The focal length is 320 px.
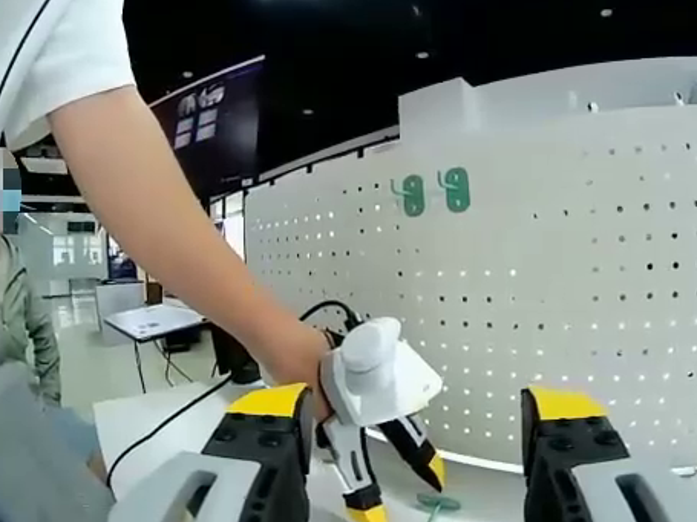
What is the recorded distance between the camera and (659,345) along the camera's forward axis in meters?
0.176

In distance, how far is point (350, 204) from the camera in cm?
40.3

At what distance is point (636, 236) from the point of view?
19.0cm

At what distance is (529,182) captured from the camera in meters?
0.253

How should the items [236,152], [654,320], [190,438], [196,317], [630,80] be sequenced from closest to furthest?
[654,320], [190,438], [236,152], [196,317], [630,80]

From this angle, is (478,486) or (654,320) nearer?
(654,320)

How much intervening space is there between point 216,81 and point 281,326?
2.602 feet

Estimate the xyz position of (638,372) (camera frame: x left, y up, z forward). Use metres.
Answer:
(-0.249, -0.109, 0.189)

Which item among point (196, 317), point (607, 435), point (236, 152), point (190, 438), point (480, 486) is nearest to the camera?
point (607, 435)

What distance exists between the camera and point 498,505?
226 millimetres

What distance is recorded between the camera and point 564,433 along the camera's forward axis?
6.3 centimetres

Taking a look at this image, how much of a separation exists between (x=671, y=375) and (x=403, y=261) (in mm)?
309

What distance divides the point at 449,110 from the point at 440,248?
281.1 cm

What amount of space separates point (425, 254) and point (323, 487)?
0.289 m

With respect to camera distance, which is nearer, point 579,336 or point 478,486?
point 579,336

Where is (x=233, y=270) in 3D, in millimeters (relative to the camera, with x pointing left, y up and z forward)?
(88, -8, 238)

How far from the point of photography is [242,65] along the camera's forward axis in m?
0.721

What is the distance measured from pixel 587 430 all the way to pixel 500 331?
0.785 ft

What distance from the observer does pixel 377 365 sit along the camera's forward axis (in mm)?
202

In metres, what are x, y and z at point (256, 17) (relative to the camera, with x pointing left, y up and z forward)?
(0.873, 1.951, 2.049)

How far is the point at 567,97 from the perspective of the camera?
6.581 feet

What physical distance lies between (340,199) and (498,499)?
39.8 cm

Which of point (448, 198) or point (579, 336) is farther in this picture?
point (448, 198)
